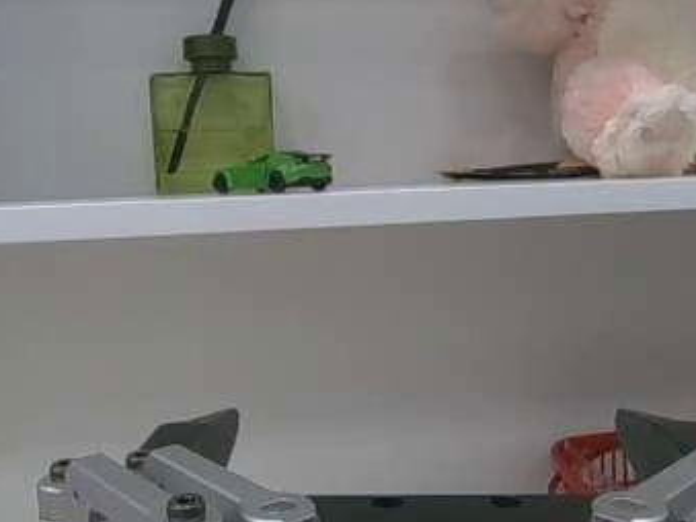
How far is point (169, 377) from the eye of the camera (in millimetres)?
663

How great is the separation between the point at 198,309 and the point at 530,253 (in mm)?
284

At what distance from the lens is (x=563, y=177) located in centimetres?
57.2

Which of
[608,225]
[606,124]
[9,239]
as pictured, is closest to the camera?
[9,239]

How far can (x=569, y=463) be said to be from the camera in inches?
26.58

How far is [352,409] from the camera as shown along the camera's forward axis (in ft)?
2.252

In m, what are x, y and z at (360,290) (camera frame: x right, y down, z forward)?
(0.011, 0.025, 0.676)

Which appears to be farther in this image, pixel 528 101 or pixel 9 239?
pixel 528 101

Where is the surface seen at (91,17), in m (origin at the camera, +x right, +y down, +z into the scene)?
(-0.197, -0.188, 0.625)

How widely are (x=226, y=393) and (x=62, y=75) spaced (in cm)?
28.2

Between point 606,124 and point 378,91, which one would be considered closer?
point 606,124

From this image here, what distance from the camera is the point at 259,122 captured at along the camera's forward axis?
60.8 cm

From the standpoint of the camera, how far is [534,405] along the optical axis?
0.708m

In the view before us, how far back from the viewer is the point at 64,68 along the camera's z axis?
627 mm

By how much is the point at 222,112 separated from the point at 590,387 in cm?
39.7

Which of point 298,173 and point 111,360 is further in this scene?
point 111,360

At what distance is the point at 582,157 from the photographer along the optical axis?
0.534m

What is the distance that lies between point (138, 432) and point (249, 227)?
1.030 feet

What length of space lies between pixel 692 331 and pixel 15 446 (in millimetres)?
587

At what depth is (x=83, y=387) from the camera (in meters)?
0.655

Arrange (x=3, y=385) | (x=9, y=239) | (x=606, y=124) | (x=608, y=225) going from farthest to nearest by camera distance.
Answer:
1. (x=608, y=225)
2. (x=3, y=385)
3. (x=606, y=124)
4. (x=9, y=239)

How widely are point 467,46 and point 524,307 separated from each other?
0.748 ft

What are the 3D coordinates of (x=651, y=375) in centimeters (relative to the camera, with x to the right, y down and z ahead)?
(27.5, 10.3, 72.1)
